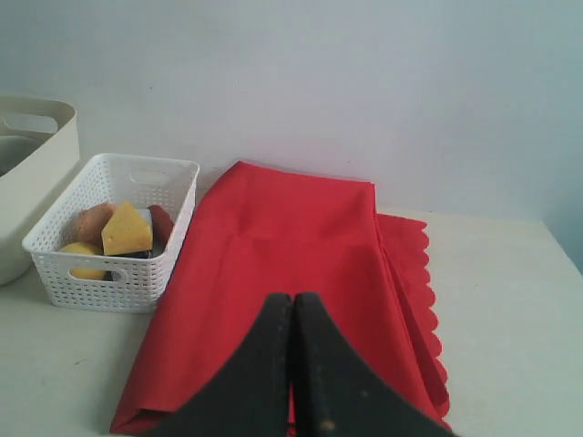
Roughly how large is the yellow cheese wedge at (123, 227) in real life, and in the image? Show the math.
Actual span ≈ 4.9 cm
Edge pixels: (102, 231), (148, 224)
Apparent span = √((148 − 102)² + (231 − 224)²) = 47 px
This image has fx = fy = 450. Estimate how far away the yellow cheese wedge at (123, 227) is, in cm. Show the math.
Depth = focal length × actual span / apparent span = 450 × 4.9 / 47 = 46.9 cm
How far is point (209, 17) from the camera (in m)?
0.586
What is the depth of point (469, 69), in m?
0.605
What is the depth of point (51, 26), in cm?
60.6
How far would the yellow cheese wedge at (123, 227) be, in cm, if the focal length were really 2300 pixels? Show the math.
Depth = focal length × actual span / apparent span = 2300 × 4.9 / 47 = 239.8 cm
